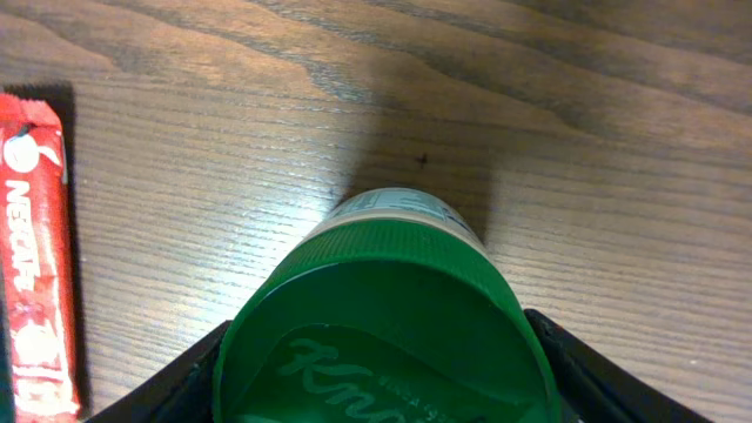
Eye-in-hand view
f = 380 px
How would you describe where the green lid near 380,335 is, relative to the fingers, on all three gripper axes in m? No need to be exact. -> Right by 0.00 m, then up by 0.02 m, then back by 0.02 m.
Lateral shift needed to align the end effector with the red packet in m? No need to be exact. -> Left by 0.14 m.
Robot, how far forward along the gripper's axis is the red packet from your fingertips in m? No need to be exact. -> Around 0.06 m.
